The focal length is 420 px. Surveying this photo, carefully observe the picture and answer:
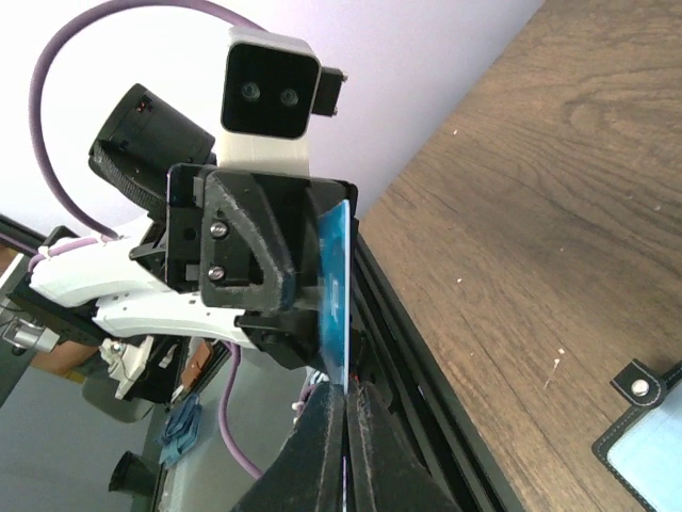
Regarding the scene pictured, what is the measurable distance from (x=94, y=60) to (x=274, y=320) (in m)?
0.461

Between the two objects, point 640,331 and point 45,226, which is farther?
point 45,226

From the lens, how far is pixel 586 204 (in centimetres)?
36.0

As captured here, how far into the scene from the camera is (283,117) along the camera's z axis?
20.4 centimetres

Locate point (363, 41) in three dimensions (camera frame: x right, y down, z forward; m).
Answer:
(0.038, -0.327, 0.629)

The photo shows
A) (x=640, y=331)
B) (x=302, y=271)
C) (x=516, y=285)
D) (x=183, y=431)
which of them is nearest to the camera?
(x=302, y=271)

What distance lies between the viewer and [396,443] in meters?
0.065

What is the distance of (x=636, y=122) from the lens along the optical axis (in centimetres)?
36.1

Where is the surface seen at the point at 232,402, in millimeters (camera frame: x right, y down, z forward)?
(-185, 255, 722)

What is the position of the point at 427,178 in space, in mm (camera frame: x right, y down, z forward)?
(126, -110, 591)

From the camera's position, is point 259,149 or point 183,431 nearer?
point 259,149

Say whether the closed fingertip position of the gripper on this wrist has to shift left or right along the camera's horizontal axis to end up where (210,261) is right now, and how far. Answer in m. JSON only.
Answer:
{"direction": "left", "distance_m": 0.061}

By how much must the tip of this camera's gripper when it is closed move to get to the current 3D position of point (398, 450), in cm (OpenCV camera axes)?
(0.7, -0.5, -3.3)

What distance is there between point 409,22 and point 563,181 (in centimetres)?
38.5

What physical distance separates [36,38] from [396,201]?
0.538m

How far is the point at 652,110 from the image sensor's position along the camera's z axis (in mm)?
354

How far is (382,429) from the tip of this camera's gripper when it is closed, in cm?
2.7

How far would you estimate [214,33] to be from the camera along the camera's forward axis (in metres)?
0.578

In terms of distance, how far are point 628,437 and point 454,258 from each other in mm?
244

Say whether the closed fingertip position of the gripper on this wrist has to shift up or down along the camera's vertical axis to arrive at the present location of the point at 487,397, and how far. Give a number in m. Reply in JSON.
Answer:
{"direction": "down", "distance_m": 0.082}

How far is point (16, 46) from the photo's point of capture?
1.803 ft

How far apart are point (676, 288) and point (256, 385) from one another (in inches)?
22.69

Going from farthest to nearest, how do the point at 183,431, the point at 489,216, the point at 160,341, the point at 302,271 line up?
the point at 160,341 > the point at 183,431 > the point at 489,216 > the point at 302,271

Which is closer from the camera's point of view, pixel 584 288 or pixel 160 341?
pixel 584 288

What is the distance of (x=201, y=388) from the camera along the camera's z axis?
0.886m

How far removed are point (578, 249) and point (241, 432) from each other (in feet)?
1.759

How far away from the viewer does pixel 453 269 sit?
17.79 inches
